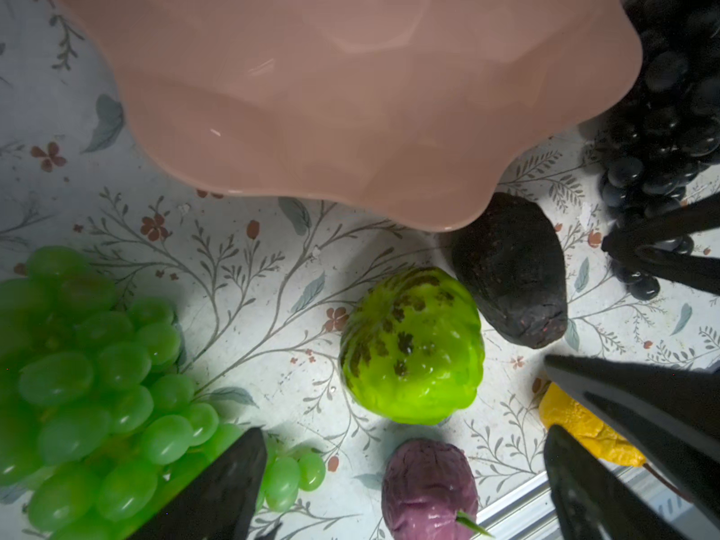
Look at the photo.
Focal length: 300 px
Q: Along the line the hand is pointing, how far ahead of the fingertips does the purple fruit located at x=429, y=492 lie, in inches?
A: 1.3 in
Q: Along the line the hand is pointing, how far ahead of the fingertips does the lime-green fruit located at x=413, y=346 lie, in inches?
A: 1.4 in
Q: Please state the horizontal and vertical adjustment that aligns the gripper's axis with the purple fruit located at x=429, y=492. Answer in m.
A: right: 0.015 m; down: 0.088 m
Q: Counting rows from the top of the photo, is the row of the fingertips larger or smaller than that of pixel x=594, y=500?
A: smaller
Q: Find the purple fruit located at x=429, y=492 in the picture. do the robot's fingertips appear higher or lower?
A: higher
